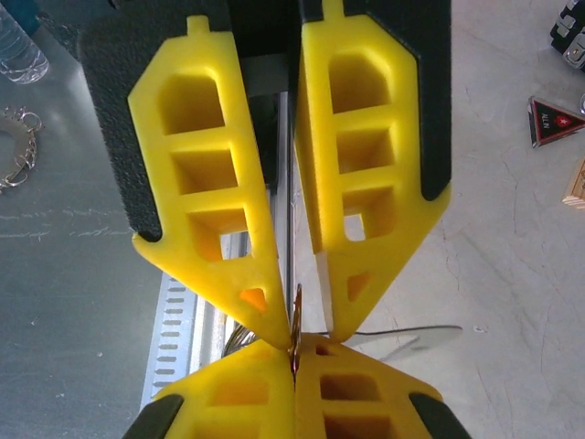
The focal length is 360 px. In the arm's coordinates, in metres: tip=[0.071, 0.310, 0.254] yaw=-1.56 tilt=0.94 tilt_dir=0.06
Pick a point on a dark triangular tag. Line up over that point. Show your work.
Dark triangular tag: at (557, 118)
Going straight down, the gripper lands at: (294, 356)
Error right in the picture ≈ 0.277 m
Error up in the picture ≈ 0.267 m
Picture right, in the arm's axes = (cos(yaw), sin(yaw)) = (cos(-1.56), sin(-1.56)) = (0.011, -1.000)
Picture up, in the arm's axes = (-sin(yaw), cos(yaw)) = (1.000, 0.011)
Move = error right * picture right + error up * picture up = 0.277 * (0.011, -1.000) + 0.267 * (1.000, 0.011) = (0.270, -0.274) m
New position = tip + move = (0.071, 0.310) + (0.270, -0.274) = (0.341, 0.036) m
Distance to move = sqrt(0.270^2 + (-0.274)^2) = 0.385 m
Lined up before the move (within 0.02 m)? 0.385 >= 0.02, so no
